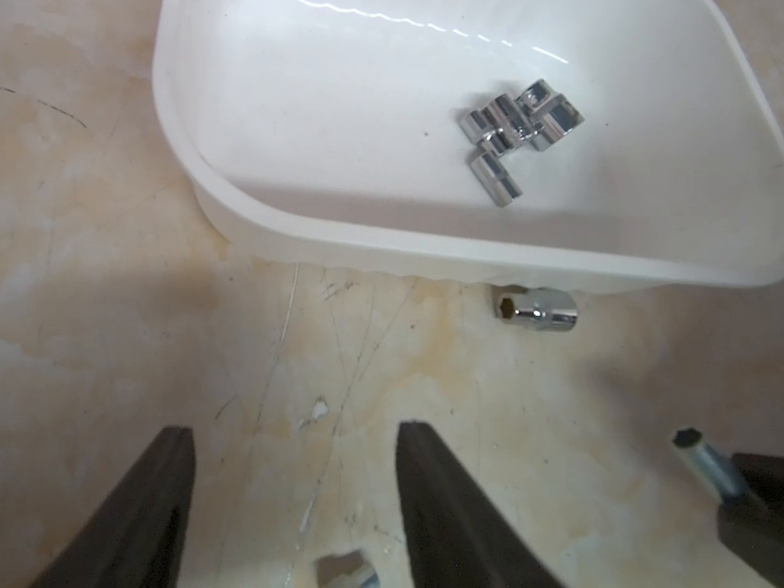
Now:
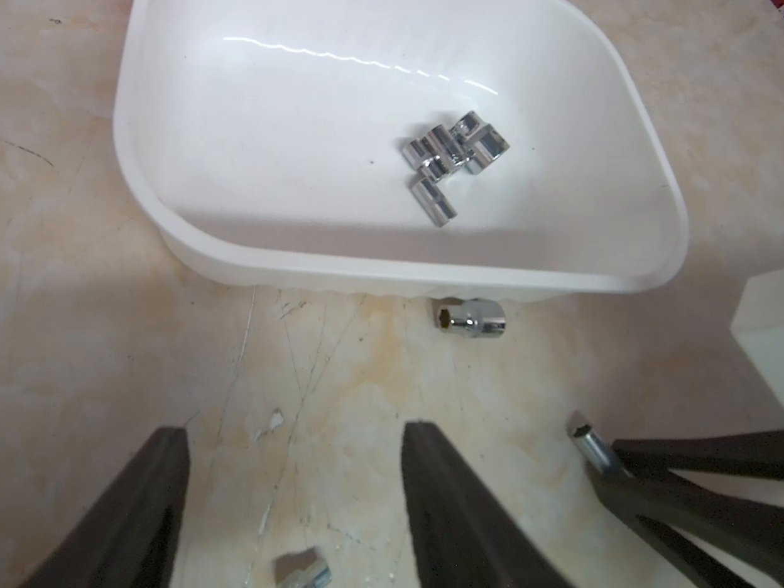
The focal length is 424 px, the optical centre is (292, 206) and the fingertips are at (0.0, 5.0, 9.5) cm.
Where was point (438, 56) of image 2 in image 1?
[501, 19]
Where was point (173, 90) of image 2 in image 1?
[213, 50]
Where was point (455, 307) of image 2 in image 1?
[519, 296]
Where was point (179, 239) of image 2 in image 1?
[223, 203]
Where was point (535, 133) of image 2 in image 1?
[611, 107]
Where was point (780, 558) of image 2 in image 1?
out of view
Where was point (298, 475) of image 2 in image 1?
[343, 470]
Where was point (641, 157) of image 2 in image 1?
[749, 134]
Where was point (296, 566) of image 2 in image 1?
[341, 569]
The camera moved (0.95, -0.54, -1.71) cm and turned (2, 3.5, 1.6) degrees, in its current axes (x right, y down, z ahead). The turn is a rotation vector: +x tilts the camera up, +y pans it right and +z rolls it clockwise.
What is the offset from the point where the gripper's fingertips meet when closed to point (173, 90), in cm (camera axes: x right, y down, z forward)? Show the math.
Same point in image 1: (213, 50)
Lens distortion: small, but non-square pixels can throw off triangulation
Depth by eye ≈ 22.1 cm
Right of the camera ≈ -6.2 cm
Down from the camera ≈ -5.7 cm
From the fingertips = (right, down, depth) - fingertips = (-6.2, -5.7, 22.1) - (0.0, 5.0, 9.5) = (-6.2, -10.7, 12.6) cm
If I closed now, would that point be between the fingertips? no
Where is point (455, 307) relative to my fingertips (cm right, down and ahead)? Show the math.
Same point in image 1: (519, 296)
Lens distortion: small
With the camera's turn undone = (519, 296) rotated by (-2, -3.5, -1.6) degrees = (491, 303)
Shift in x = 491 - 455 = 36 px
Pixels from centre = 491 - 292 = 199 px
Depth = (focal length × move right - pixels from centre × move ahead) / shift = (424 × 0.95 - 199 × (-1.71)) / 36 = (402.8 - (-340.29)) / 36 = 743.09 / 36 = 20.6 cm
Right of the camera ≈ 7.9 cm
Down from the camera ≈ 4.6 cm
From the fingertips = (right, down, depth) - fingertips = (7.9, 4.6, 20.6) - (0.0, 5.0, 9.5) = (7.9, -0.4, 11.1) cm
If I closed now, would that point be between the fingertips? no
